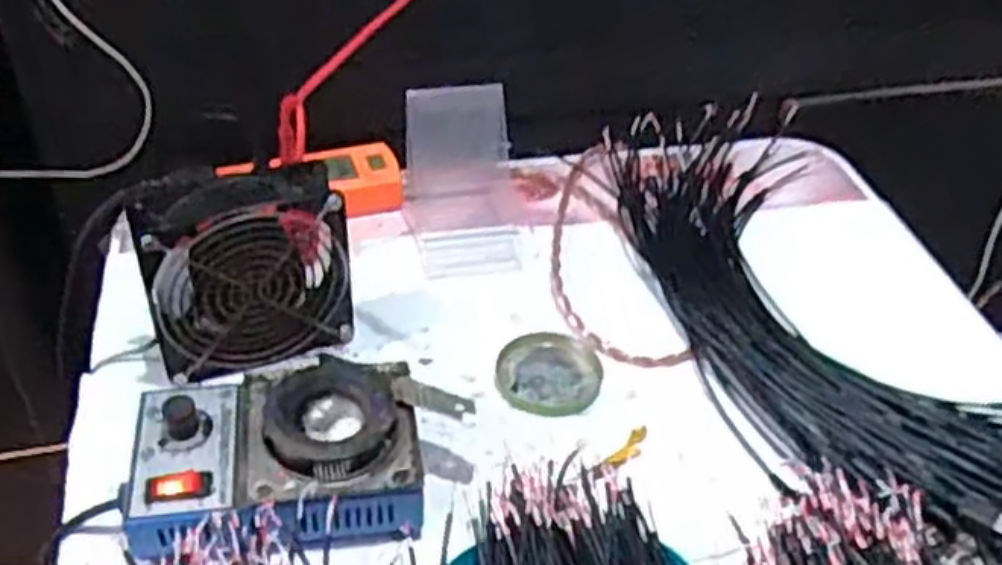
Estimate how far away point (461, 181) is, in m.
0.67
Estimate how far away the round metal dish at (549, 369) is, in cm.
63.4
